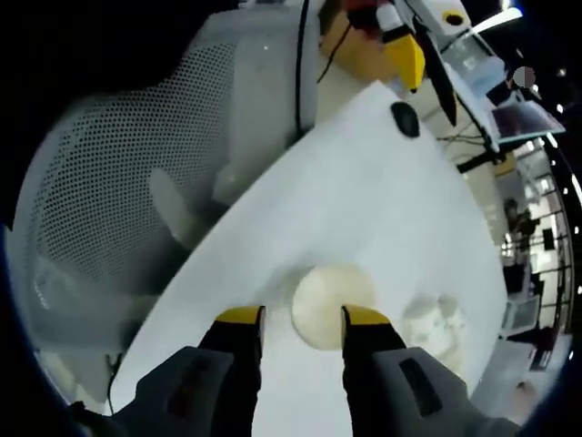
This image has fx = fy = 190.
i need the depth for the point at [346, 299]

Its depth is about 13.2 cm.

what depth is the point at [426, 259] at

28.0 cm, roughly.

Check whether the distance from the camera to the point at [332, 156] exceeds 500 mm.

No

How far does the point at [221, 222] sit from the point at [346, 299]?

Around 14.3 cm.

